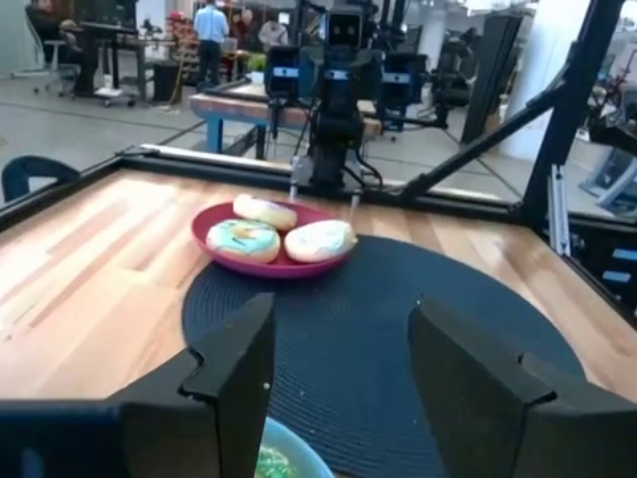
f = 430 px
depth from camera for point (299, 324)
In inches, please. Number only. 16.3
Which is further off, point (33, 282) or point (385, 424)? point (33, 282)
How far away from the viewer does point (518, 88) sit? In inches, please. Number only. 163.5
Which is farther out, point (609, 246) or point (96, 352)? point (609, 246)
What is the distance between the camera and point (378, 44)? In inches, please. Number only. 24.8
